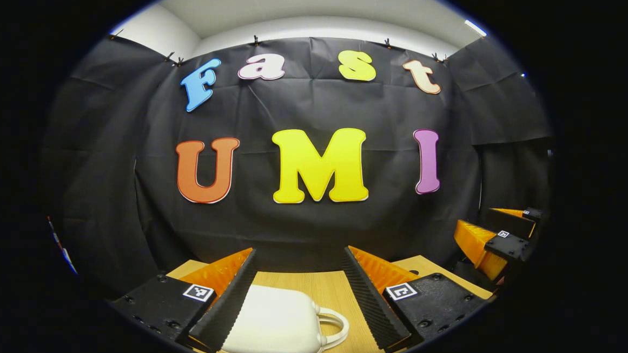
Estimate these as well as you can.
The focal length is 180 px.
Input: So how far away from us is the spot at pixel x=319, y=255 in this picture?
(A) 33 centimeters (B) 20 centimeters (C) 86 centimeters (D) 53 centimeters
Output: (D) 53 centimeters
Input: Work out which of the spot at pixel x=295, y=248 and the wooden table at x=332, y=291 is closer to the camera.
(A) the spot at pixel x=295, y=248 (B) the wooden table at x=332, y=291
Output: (B) the wooden table at x=332, y=291
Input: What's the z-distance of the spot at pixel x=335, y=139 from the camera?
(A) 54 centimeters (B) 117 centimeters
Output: (A) 54 centimeters
